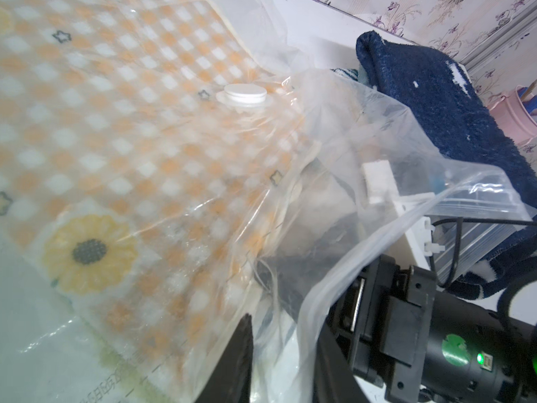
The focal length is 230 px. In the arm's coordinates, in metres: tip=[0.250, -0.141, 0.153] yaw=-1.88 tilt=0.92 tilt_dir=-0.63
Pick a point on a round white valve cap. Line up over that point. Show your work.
Round white valve cap: at (245, 93)
Where the gripper would land: (283, 324)
Error right in the image: about -0.004 m
Error up in the image: about 0.207 m
Image right, in the arm's axes = (cos(yaw), sin(yaw)) = (cos(-1.88), sin(-1.88)) = (-0.304, -0.953)
Image up, in the arm's axes = (-sin(yaw), cos(yaw)) = (0.953, -0.304)
Move = error right * image right + error up * image up = -0.004 * (-0.304, -0.953) + 0.207 * (0.953, -0.304) = (0.198, -0.059) m
Goal = tip + move = (0.250, -0.141) + (0.198, -0.059) = (0.448, -0.200) m
Length of the move = sqrt(0.198^2 + (-0.059)^2) = 0.207 m
Lined up before moving (within 0.02 m)? 0.207 >= 0.02, so no
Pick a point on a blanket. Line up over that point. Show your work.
Blanket: at (100, 135)
Where the gripper would land: (283, 324)
Error right in the image: about -0.118 m
Error up in the image: about 0.122 m
Image right, in the arm's axes = (cos(yaw), sin(yaw)) = (cos(-1.88), sin(-1.88)) = (-0.304, -0.953)
Image up, in the arm's axes = (-sin(yaw), cos(yaw)) = (0.953, -0.304)
Move = error right * image right + error up * image up = -0.118 * (-0.304, -0.953) + 0.122 * (0.953, -0.304) = (0.152, 0.075) m
Goal = tip + move = (0.250, -0.141) + (0.152, 0.075) = (0.402, -0.066) m
Length of the move = sqrt(0.152^2 + 0.075^2) = 0.169 m
Lined up before moving (within 0.02 m)? 0.169 >= 0.02, so no
